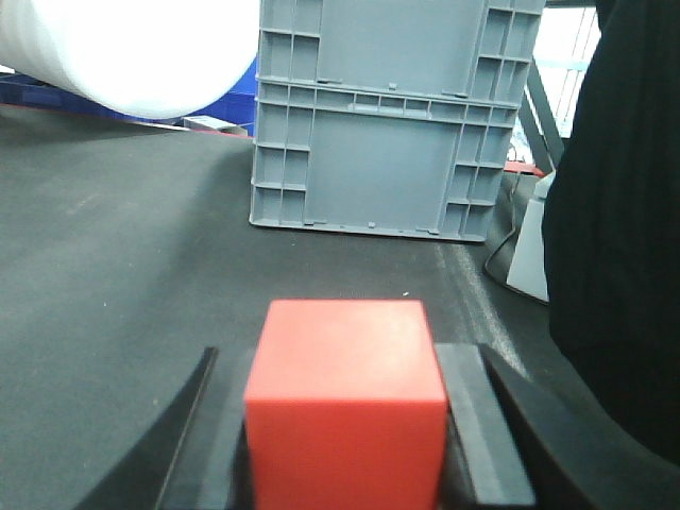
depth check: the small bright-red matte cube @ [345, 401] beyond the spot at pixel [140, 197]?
No.
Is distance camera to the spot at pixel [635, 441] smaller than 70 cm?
Yes.
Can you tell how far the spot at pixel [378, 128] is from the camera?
79.5 cm.
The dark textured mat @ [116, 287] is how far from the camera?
Around 62.7 cm.
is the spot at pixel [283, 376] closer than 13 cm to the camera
Yes.
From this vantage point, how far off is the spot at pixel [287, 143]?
Around 78.9 cm.
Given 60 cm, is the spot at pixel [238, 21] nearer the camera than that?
No.
